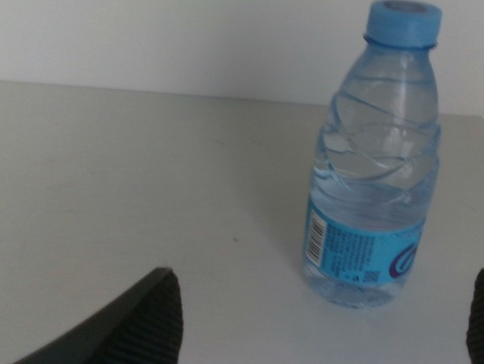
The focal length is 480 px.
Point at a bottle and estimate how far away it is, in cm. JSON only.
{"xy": [374, 171], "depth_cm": 22.2}
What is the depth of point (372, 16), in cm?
20.7
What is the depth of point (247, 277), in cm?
29.2
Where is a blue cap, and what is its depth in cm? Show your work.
Pixel: (403, 26)
Endpoints: (369, 18), (438, 29)
Apparent span = √((438 − 369)² + (29 − 18)²) = 70 px
Real span ≈ 3.0 cm
Distance = focal length × real span ÷ apparent span = 480 × 3.0 ÷ 70 = 20.6 cm
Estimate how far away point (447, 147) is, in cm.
44.9
